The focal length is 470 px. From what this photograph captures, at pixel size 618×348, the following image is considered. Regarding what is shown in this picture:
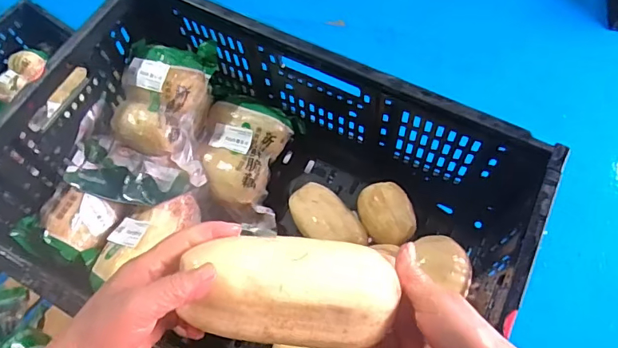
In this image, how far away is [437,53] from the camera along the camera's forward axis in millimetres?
1788

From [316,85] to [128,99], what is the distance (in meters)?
0.276

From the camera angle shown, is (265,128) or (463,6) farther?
(463,6)

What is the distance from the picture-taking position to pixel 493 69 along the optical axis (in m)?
1.774

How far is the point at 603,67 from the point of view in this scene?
5.691 feet

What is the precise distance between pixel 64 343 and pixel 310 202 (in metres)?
0.412

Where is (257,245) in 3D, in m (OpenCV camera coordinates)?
(-0.040, 0.056, 0.369)

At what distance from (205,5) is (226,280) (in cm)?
42.6

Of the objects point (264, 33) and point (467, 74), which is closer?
point (264, 33)

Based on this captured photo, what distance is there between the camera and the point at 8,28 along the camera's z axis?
1.245 meters

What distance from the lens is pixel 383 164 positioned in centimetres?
74.0

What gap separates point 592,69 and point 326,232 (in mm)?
1548

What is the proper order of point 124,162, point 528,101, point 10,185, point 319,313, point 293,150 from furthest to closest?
point 528,101, point 293,150, point 124,162, point 10,185, point 319,313

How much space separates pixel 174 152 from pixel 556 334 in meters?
1.239

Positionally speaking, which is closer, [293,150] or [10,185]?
[10,185]

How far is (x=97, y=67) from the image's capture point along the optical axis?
65.1 cm

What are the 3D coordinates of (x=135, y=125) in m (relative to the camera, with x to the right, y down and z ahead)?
(-0.237, -0.066, 0.646)

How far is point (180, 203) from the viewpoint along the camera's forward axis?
0.678 metres

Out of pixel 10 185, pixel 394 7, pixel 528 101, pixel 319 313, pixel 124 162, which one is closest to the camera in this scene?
pixel 319 313

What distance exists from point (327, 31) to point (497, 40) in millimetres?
674

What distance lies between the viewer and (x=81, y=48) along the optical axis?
61.7 centimetres

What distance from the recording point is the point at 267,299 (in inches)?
13.77

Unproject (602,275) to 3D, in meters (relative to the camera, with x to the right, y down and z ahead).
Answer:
(0.850, 0.295, 1.373)
